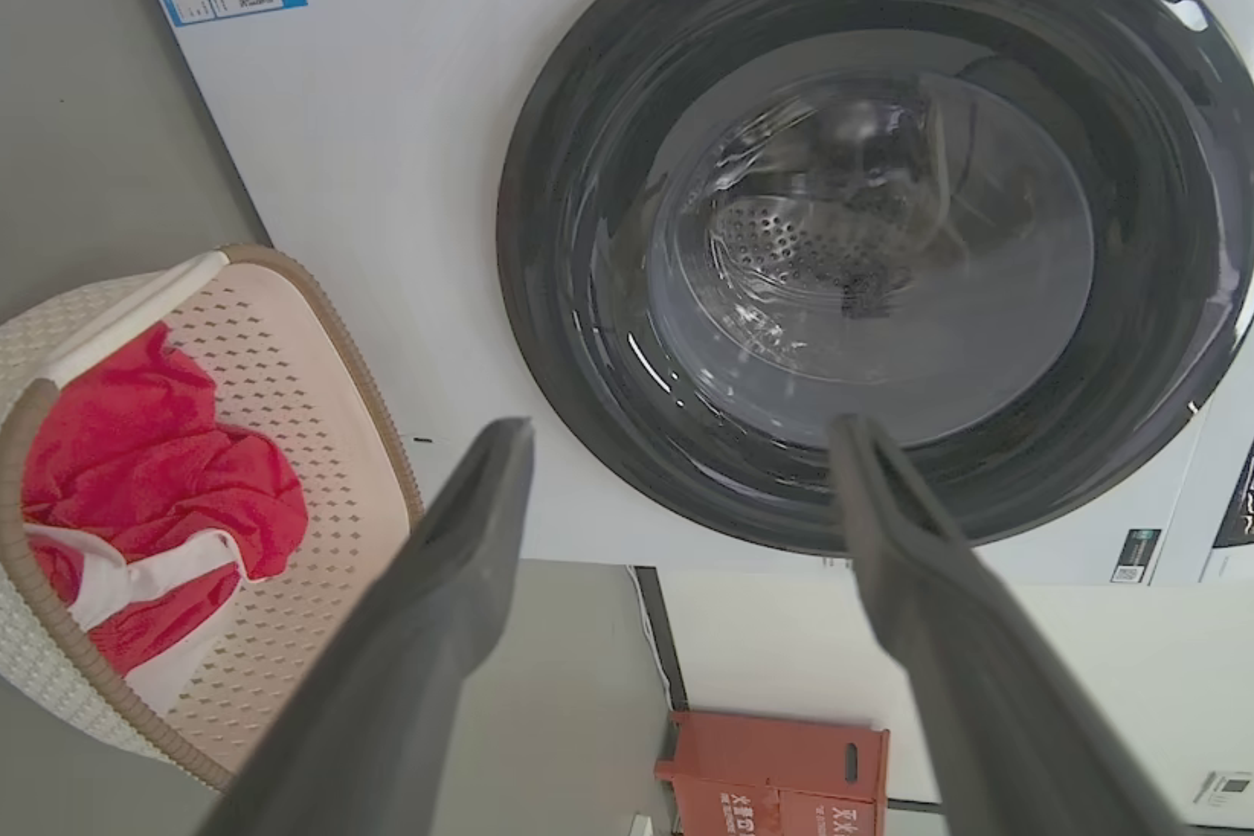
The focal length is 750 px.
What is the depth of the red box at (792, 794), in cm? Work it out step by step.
Physical span: about 47.7 cm
Endpoints: (671, 783), (884, 804)
Span in the image = sqrt((884 - 671)^2 + (804 - 783)^2) = 214 px
Distance = focal length * physical span / span in the image = 750 * 47.7 / 214 = 167.2 cm
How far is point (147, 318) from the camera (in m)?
0.35
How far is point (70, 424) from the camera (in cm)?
43.2
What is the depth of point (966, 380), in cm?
56.6
